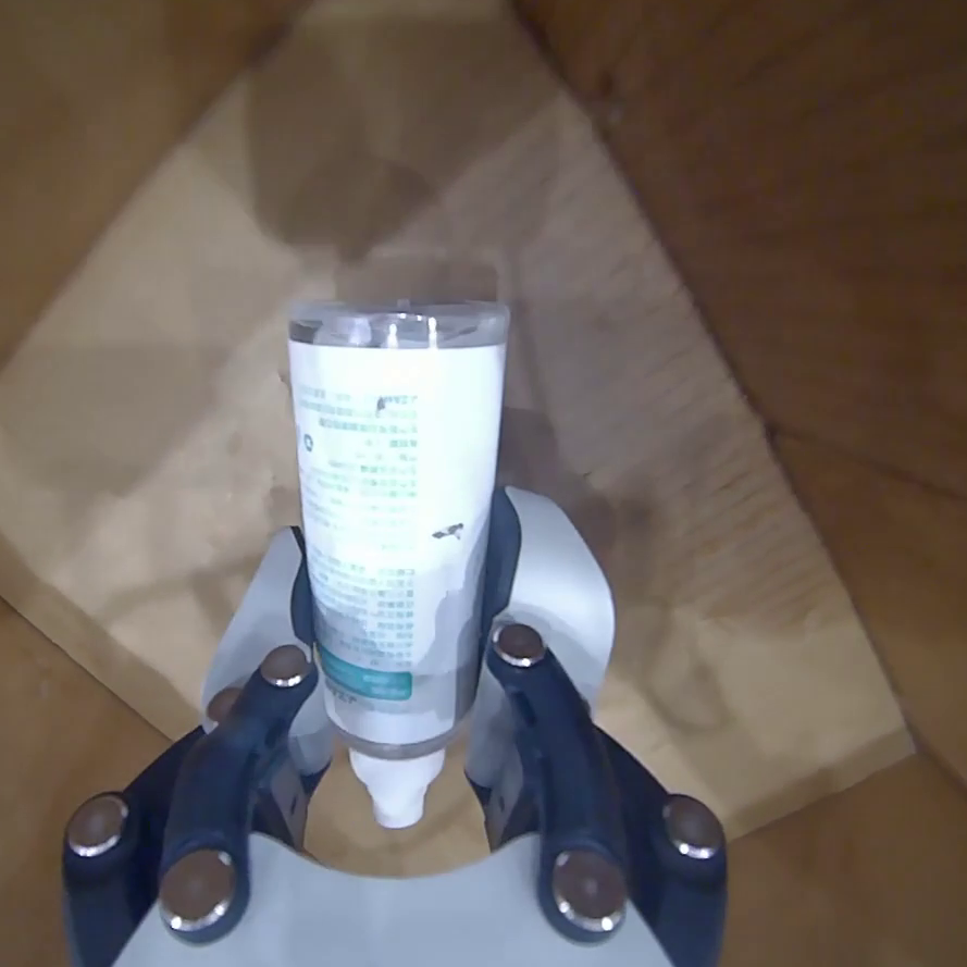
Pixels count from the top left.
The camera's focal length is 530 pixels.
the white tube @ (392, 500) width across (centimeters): 3.4
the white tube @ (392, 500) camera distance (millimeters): 89
